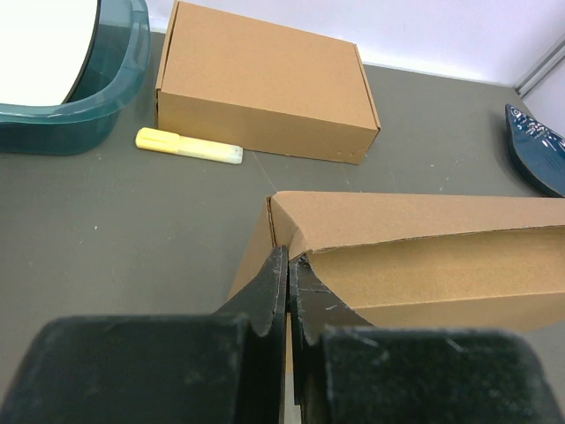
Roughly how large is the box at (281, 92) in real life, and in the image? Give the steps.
Physical size ≈ 26.0 cm
Opposite edges: (161, 63), (376, 115)
Size in the image = √((376 - 161)² + (115 - 63)²) = 221 px
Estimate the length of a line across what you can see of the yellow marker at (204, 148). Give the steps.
Physical size ≈ 11.7 cm
Opposite edges: (136, 136), (242, 155)
Size in the image = √((242 - 136)² + (155 - 136)²) = 108 px
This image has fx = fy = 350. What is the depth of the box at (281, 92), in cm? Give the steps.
Depth = focal length · physical size / size in the image = 350 · 26.0 / 221 = 41.2 cm
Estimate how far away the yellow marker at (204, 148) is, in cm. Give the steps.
Depth = focal length · physical size / size in the image = 350 · 11.7 / 108 = 37.9 cm
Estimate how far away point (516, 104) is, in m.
0.690
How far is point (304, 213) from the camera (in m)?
0.156
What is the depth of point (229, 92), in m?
0.379
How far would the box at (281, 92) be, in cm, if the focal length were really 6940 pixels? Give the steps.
Depth = focal length · physical size / size in the image = 6940 · 26.0 / 221 = 816.5 cm
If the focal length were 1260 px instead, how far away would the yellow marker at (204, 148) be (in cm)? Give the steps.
Depth = focal length · physical size / size in the image = 1260 · 11.7 / 108 = 136.5 cm
